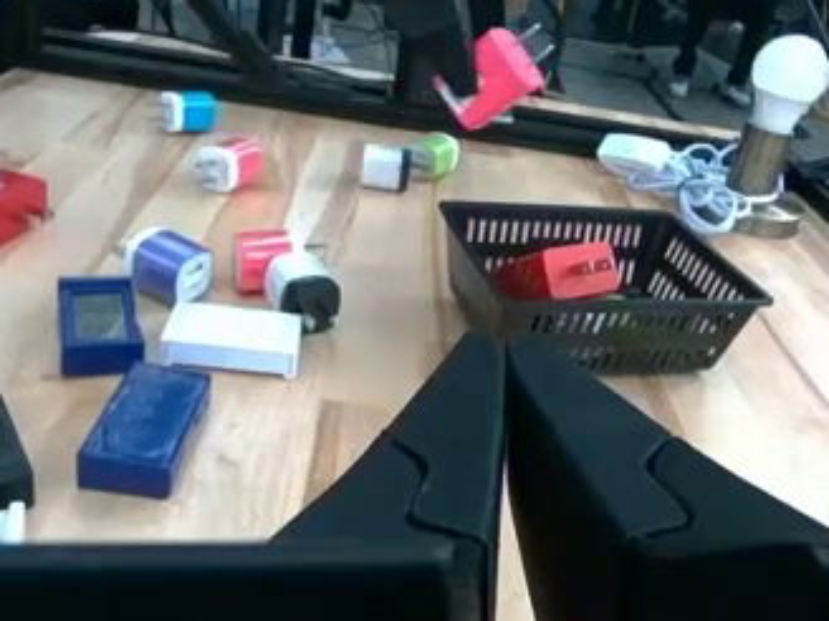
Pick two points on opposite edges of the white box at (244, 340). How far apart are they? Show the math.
True size: about 6.2 cm
Opposite edges: (163, 331), (298, 346)
Size in pixels = sqrt((298 - 163)^2 + (346 - 331)^2) = 136 px
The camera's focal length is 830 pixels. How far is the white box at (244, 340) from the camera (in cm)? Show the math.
Distance from the camera = focal length * true size / size in pixels = 830 * 6.2 / 136 = 37.8 cm
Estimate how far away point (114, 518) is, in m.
0.293
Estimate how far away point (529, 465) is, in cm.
8.8
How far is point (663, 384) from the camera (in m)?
0.438
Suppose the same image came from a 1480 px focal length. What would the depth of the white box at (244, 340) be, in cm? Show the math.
Distance from the camera = focal length * true size / size in pixels = 1480 * 6.2 / 136 = 67.5 cm
